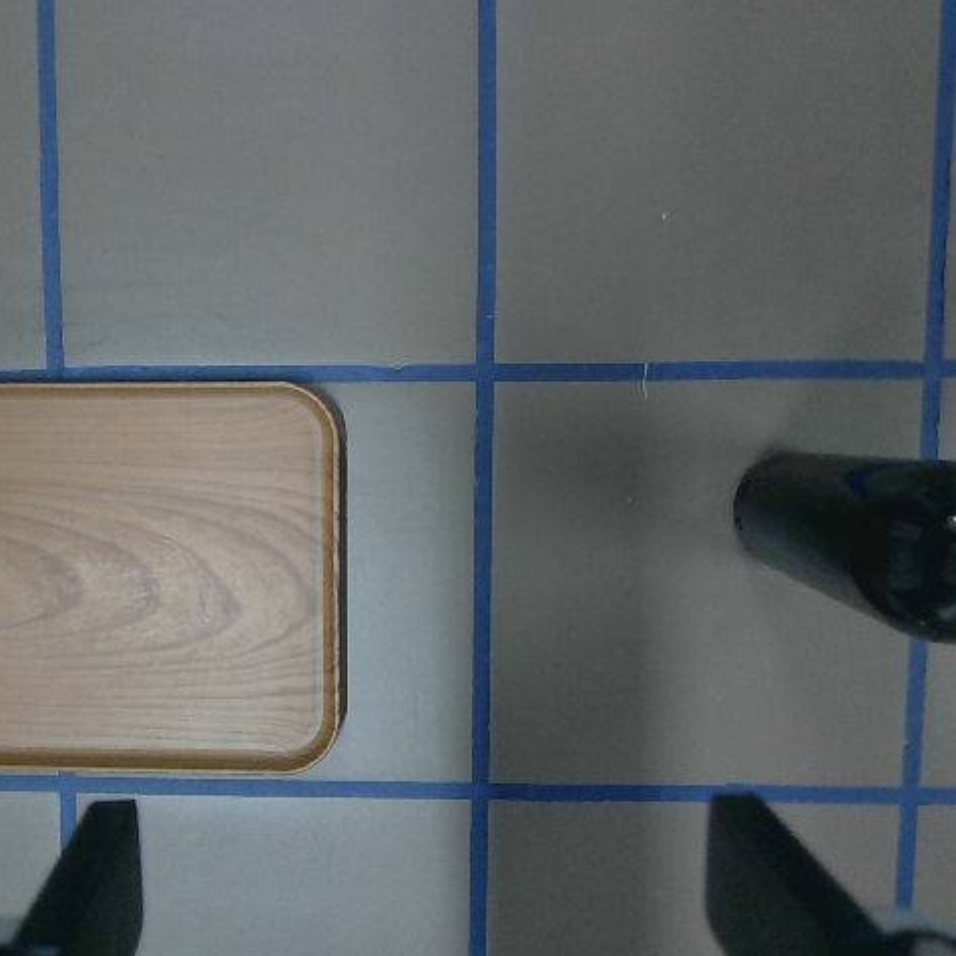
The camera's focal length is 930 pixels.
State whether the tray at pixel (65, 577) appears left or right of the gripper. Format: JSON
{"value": "left"}

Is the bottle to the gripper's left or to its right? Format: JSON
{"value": "right"}

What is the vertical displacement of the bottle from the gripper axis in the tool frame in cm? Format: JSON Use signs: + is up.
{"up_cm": 1.7}

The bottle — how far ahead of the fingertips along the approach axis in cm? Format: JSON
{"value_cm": 20.5}

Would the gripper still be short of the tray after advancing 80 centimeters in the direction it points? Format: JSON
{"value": false}

